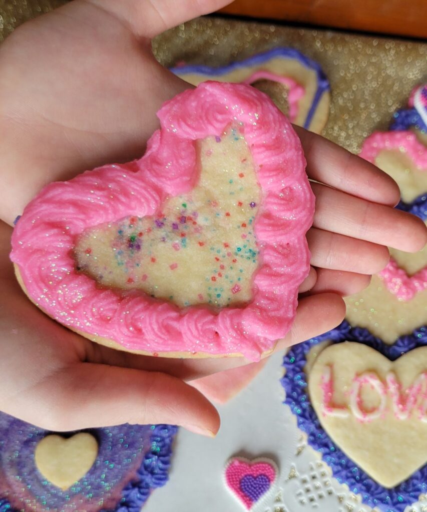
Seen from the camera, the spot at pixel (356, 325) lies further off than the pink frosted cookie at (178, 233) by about 6.1 cm.
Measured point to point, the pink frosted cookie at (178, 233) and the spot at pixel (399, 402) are 11.3 cm apart.
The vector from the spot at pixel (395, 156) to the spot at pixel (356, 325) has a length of 6.8 cm.
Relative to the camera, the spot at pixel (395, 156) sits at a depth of 30.6 cm.
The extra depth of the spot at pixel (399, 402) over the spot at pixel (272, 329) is 5.5 cm.
